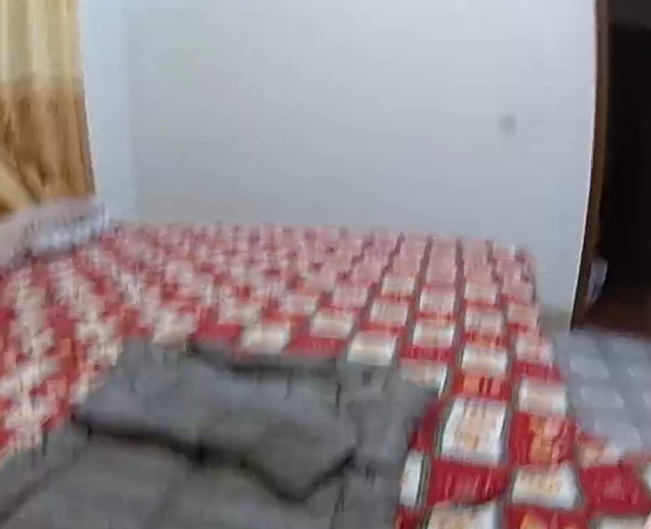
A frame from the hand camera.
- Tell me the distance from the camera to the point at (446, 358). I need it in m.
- 0.80 m
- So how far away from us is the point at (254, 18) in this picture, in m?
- 2.54 m
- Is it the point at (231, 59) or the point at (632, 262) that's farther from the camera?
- The point at (632, 262)
